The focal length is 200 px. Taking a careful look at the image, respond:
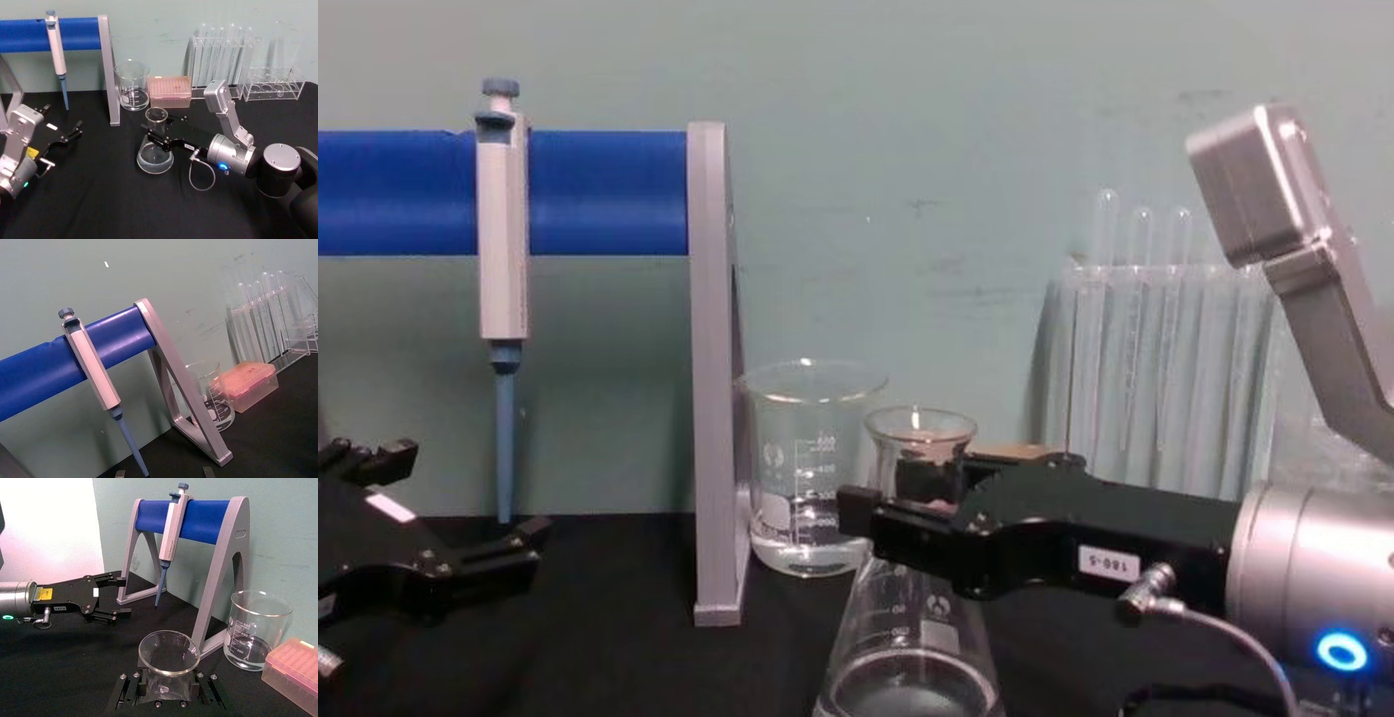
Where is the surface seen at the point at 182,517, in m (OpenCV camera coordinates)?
(0.045, -0.147, 0.357)

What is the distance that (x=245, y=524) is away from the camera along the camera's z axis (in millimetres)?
299

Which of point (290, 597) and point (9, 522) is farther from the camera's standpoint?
point (9, 522)

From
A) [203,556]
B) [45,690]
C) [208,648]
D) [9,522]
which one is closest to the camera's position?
[45,690]

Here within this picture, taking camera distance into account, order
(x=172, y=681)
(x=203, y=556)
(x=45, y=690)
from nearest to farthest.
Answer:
(x=172, y=681), (x=45, y=690), (x=203, y=556)

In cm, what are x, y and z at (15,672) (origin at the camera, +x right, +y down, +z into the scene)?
(-24.6, 12.9, 33.5)

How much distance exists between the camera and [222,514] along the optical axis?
0.307 m

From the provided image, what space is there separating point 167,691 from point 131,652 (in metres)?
0.244

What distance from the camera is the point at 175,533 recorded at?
1.186 ft

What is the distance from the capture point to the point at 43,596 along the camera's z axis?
0.303 meters

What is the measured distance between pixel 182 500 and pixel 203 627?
22.5 centimetres

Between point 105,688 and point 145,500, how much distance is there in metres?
0.412

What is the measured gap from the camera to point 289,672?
0.928 feet

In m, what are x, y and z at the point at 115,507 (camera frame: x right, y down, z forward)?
(-0.172, -0.366, 0.793)

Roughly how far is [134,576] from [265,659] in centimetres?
56.3

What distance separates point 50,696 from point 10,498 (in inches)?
32.64

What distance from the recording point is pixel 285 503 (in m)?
0.313

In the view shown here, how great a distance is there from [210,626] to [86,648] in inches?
11.06

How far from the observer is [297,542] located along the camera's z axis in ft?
1.032

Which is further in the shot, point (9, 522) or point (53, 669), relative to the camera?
point (9, 522)

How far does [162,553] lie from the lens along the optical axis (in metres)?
0.374

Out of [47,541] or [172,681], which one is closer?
[172,681]

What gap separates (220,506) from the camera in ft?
1.007
